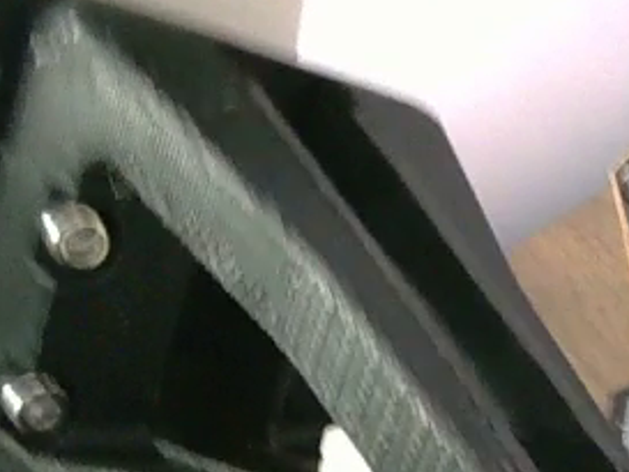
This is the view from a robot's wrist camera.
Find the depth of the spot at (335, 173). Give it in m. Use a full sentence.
The spot at (335, 173) appears at a camera distance of 0.122 metres.
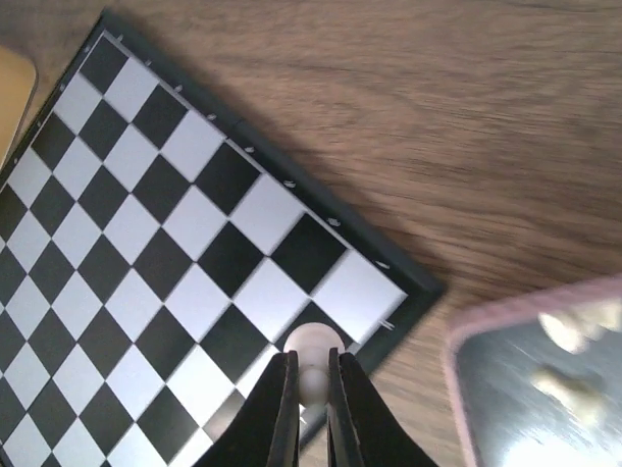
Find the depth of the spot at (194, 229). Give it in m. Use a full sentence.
The spot at (194, 229) appears at a camera distance of 0.224 metres.
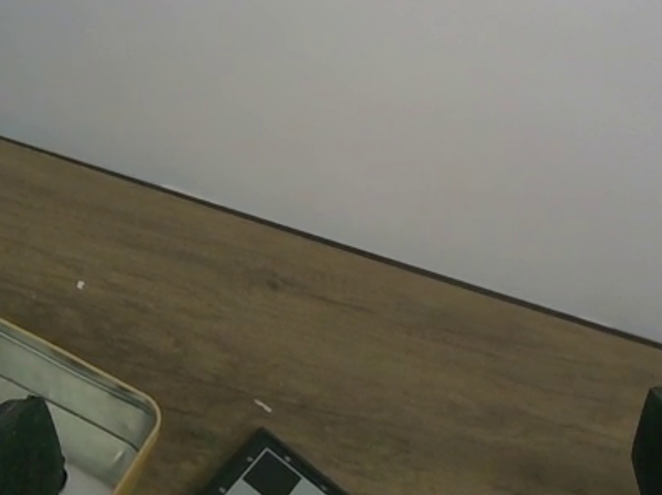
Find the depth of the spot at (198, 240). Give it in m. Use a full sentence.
The spot at (198, 240) appears at a camera distance of 0.647 metres.
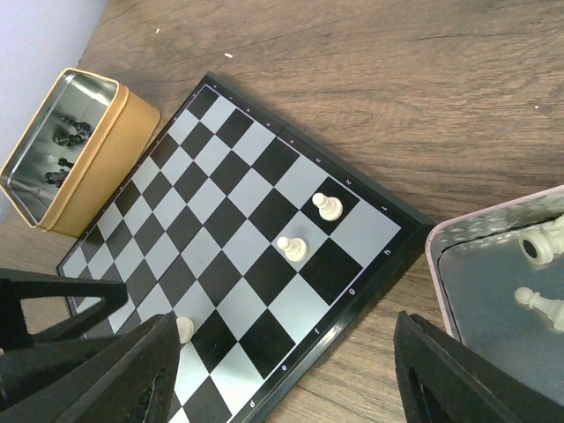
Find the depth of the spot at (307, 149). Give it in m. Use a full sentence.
The spot at (307, 149) appears at a camera distance of 0.259 metres.
